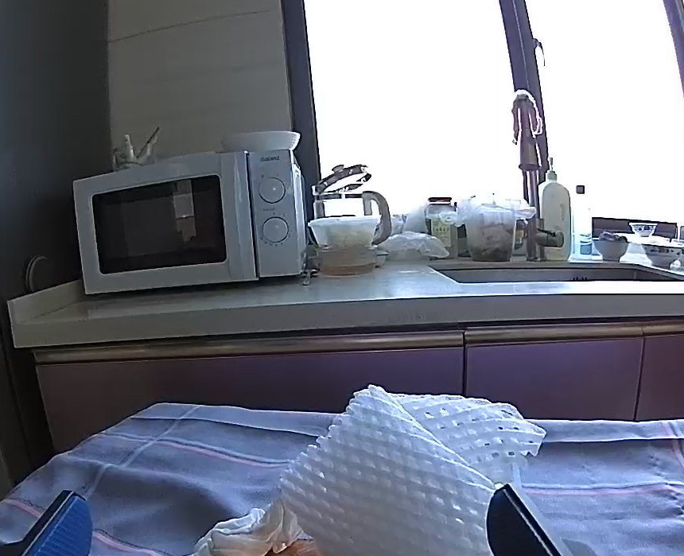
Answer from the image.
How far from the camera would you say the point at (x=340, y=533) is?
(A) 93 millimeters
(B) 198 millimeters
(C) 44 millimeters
(B)
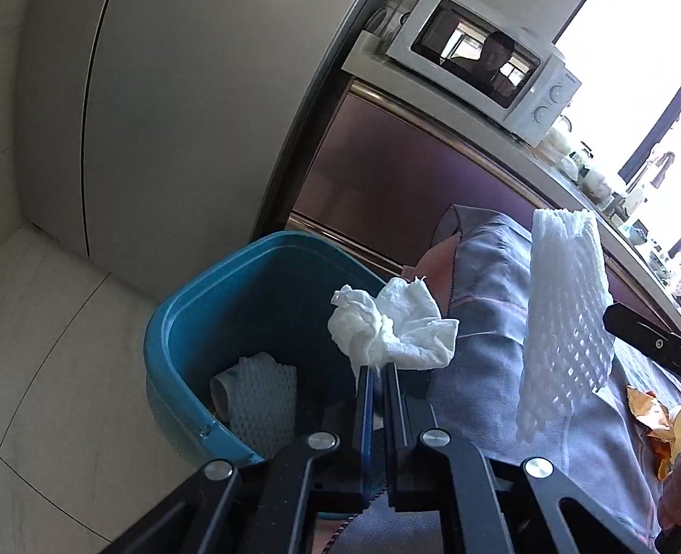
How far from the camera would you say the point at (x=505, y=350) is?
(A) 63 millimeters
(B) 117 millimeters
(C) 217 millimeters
(C)
